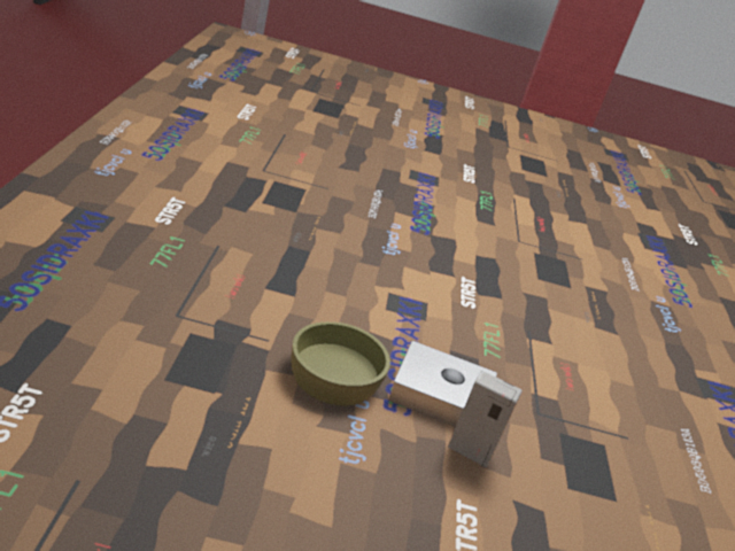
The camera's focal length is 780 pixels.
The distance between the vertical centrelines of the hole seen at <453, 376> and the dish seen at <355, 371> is 94 mm.
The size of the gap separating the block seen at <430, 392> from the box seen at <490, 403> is 10 mm.
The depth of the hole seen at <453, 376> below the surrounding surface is 12 mm.
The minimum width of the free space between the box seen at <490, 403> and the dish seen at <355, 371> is 67 mm.
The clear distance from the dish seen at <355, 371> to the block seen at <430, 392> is 8 mm.
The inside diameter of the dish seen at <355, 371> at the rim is 73 mm.
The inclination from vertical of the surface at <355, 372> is 90°.
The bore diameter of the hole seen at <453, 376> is 21 mm.
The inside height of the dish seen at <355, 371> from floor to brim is 19 mm.
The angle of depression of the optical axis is 31°.
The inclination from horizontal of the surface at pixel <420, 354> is 0°.
